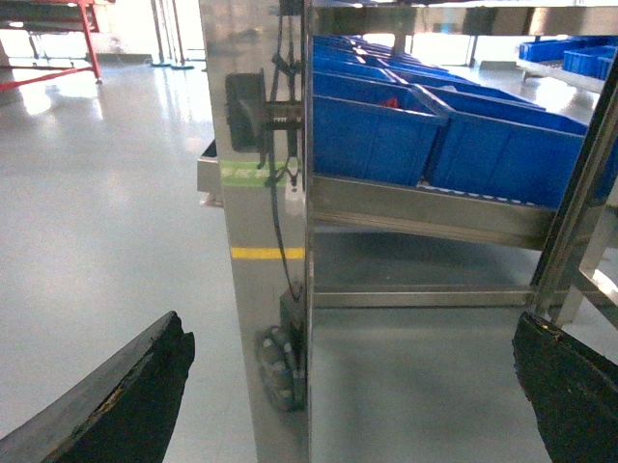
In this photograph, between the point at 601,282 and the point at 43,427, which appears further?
the point at 601,282

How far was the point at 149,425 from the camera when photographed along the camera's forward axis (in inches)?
3.15

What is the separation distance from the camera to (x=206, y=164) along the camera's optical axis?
2.511 feet

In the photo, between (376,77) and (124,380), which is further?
(376,77)

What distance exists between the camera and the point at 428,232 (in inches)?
34.73

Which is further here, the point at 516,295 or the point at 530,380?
the point at 516,295

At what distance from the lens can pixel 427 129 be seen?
0.81m

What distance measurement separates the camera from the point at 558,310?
85.4cm

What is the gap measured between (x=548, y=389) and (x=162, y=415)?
8.6 centimetres

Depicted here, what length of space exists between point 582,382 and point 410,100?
105.1 cm

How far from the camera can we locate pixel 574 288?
0.82 meters

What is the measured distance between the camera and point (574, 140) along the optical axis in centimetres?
82.6

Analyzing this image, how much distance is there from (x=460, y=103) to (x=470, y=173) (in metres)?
0.35

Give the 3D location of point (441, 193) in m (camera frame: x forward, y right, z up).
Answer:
(0.837, 0.269, 0.101)

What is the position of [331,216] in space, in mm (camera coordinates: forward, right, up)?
(864, 34, 52)

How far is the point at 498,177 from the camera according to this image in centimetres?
88.1

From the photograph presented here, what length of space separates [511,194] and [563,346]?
0.93 meters
